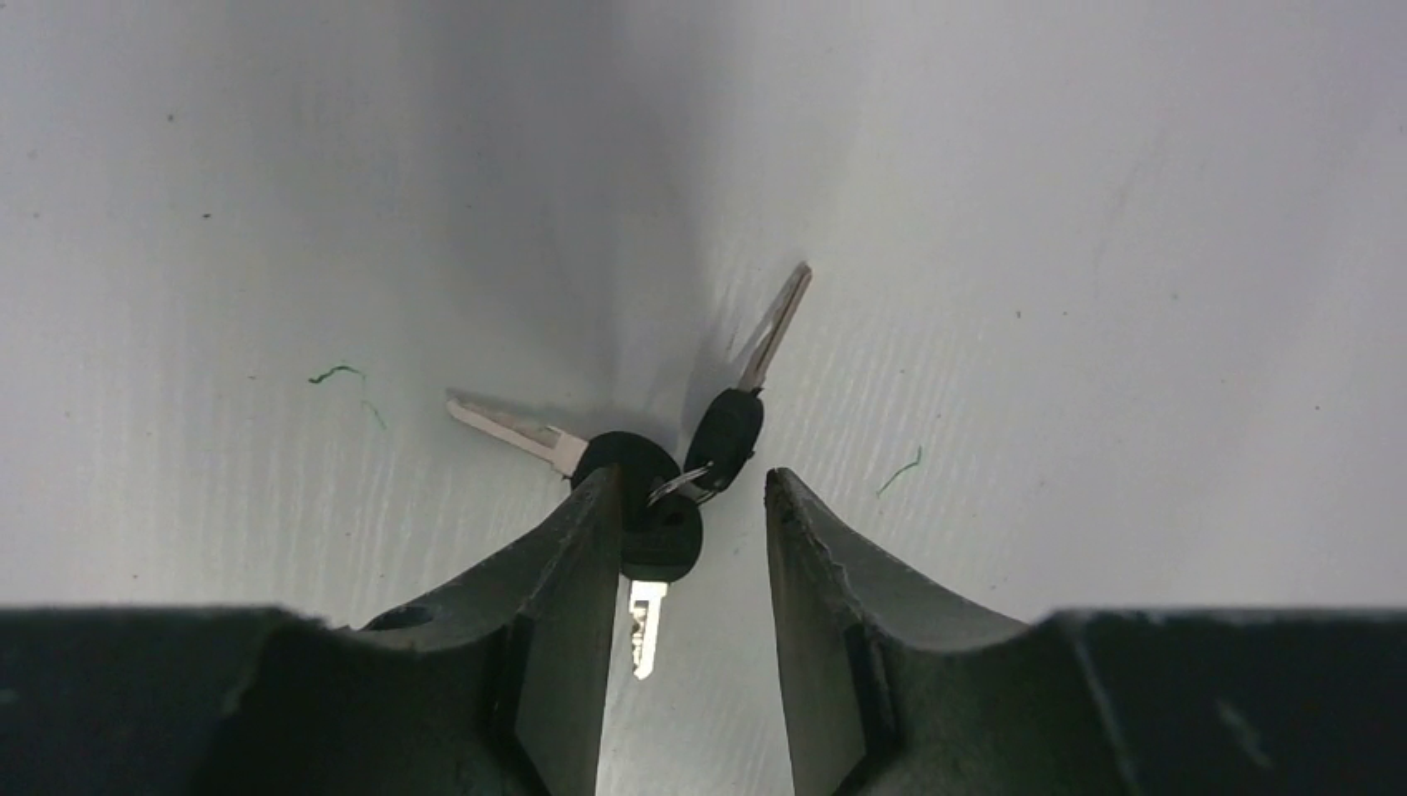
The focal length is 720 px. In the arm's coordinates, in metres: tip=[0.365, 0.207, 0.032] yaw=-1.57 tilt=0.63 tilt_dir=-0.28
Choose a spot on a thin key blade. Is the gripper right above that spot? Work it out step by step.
Thin key blade: at (788, 299)
Where the gripper would land: (675, 446)
Gap right in the image ≈ 0.027 m
Gap up in the image ≈ 0.034 m
Image right, in the arm's axes = (cos(yaw), sin(yaw)) = (cos(-1.57), sin(-1.57)) = (0.001, -1.000)
Image up, in the arm's axes = (-sin(yaw), cos(yaw)) = (1.000, 0.001)
Move = gap right * image right + gap up * image up = 0.027 * (0.001, -1.000) + 0.034 * (1.000, 0.001) = (0.034, -0.027) m
New position = tip + move = (0.365, 0.207) + (0.034, -0.027) = (0.399, 0.180) m
Distance to move = sqrt(0.034^2 + (-0.027)^2) = 0.043 m
Lined up (within 0.02 m)? 0.043 >= 0.02, so no
